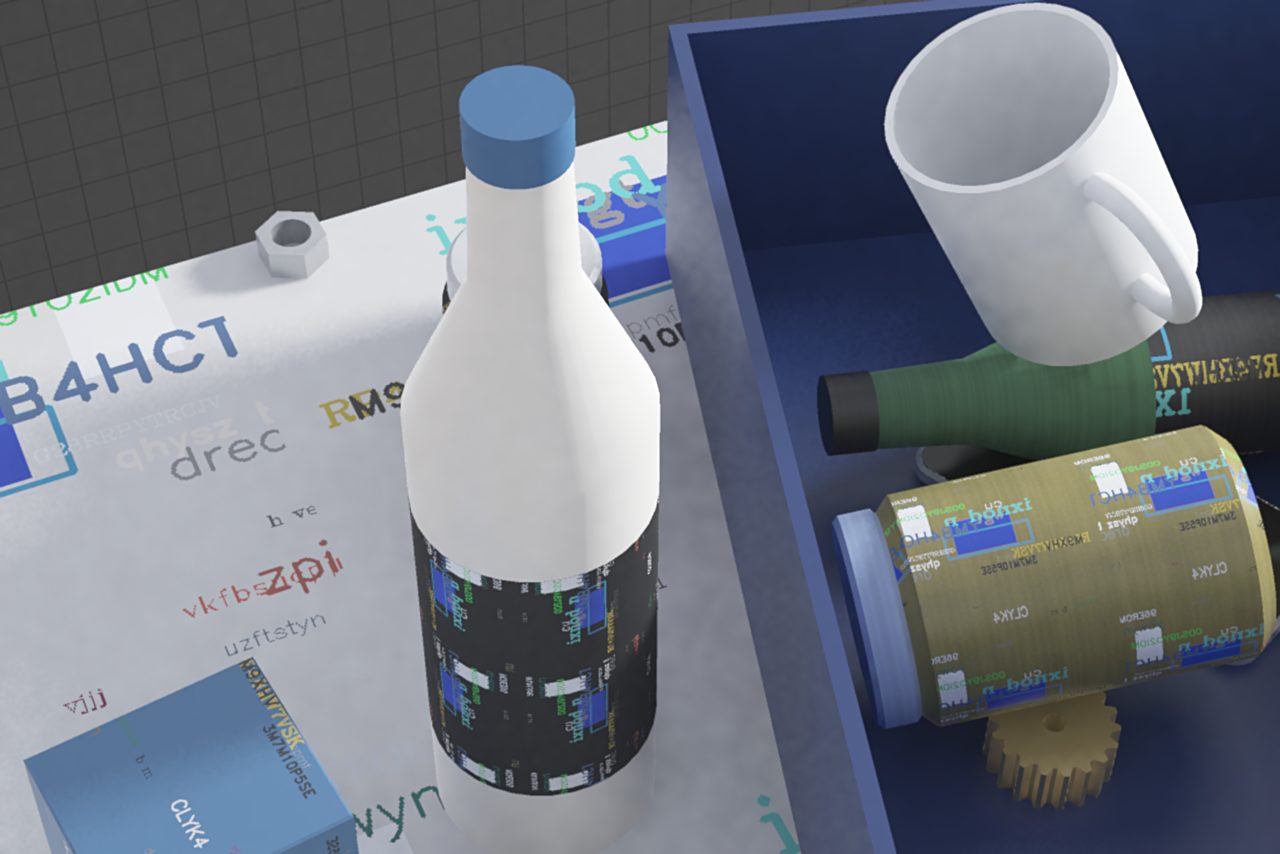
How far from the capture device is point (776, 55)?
0.99 metres

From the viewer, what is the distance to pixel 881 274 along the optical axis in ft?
3.45

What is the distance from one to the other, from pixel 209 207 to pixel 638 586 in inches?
22.69

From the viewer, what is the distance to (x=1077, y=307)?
0.90 metres

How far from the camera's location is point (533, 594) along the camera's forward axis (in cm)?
75.8

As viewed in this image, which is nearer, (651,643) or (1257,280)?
(651,643)

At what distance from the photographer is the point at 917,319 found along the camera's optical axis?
1035 millimetres

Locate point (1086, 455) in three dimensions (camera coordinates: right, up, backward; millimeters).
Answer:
(149, -10, -856)

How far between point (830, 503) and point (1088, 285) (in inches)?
5.51

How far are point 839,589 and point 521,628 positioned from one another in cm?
20.2

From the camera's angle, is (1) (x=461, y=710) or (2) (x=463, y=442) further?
(1) (x=461, y=710)

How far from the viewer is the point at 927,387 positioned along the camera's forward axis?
935mm

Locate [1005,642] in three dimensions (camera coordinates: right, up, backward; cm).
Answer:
(11.8, -7.0, -82.8)

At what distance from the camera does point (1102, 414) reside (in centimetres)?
92.7

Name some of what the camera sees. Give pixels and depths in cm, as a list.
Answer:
- jar (1056,579): 82.5 cm
- bottle (1076,401): 92.7 cm

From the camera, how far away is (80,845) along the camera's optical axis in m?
0.72

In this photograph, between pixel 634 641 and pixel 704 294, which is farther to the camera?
pixel 704 294

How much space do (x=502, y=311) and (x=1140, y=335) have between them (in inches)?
11.87
